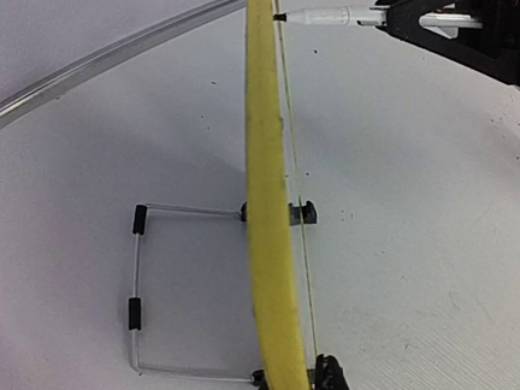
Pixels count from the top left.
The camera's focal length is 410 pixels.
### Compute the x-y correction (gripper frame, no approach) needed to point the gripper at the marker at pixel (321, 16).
The gripper should go 0.6 centimetres right and 7.0 centimetres up.

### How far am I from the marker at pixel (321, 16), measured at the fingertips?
About 14.8 centimetres straight-line.

